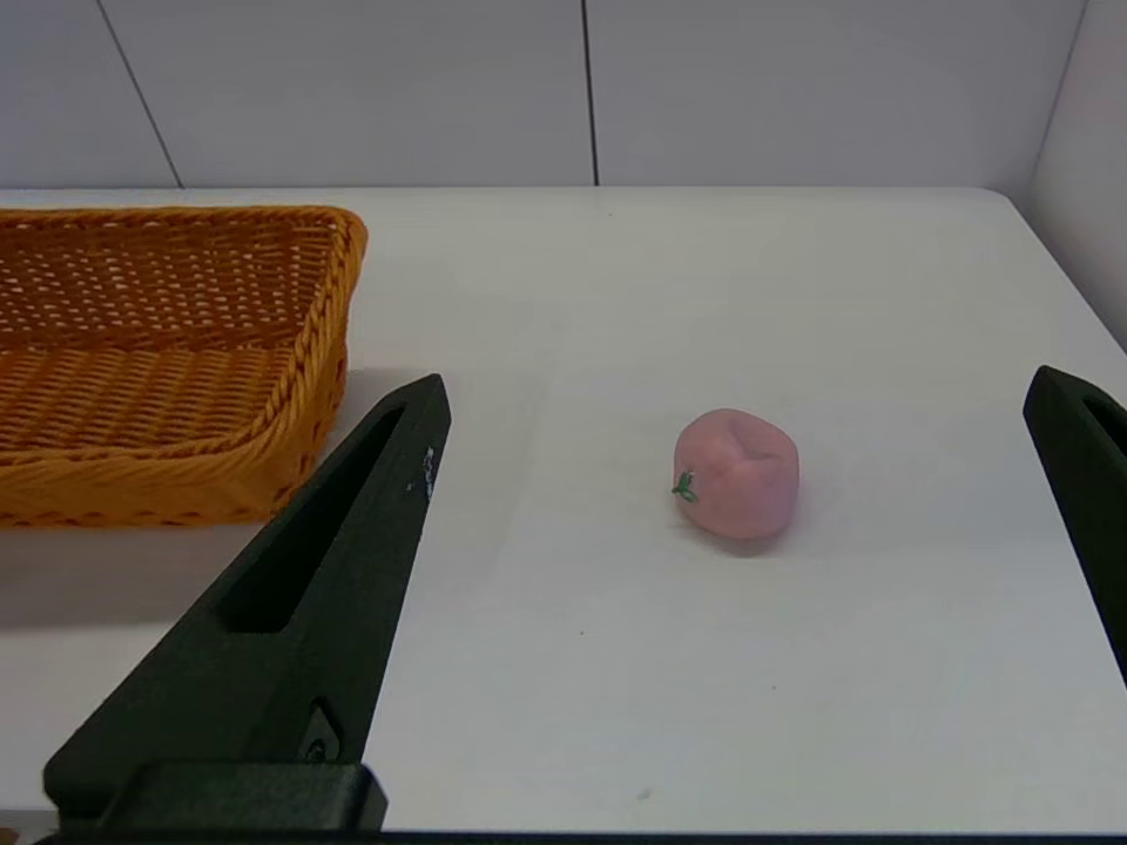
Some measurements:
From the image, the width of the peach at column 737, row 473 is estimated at 0.05 metres.
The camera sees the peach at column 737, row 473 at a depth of 0.31 metres.
